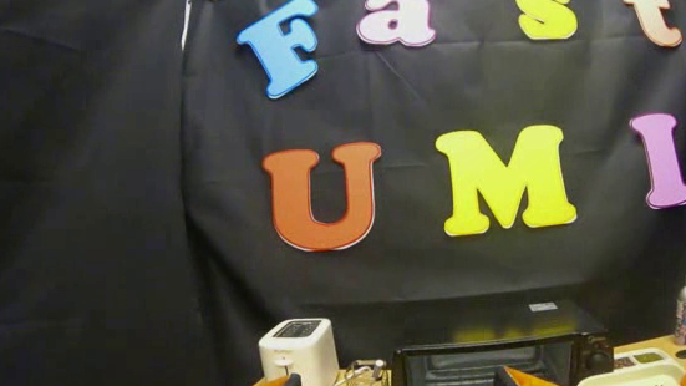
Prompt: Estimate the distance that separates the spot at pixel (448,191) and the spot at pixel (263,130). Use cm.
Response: 52 cm

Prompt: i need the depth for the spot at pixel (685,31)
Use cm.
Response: 74 cm

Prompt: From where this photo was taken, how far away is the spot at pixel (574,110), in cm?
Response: 86 cm

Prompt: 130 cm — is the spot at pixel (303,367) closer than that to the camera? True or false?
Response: true

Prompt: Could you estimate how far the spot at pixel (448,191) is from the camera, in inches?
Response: 36 in

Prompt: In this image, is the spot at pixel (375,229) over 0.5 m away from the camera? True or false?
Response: true

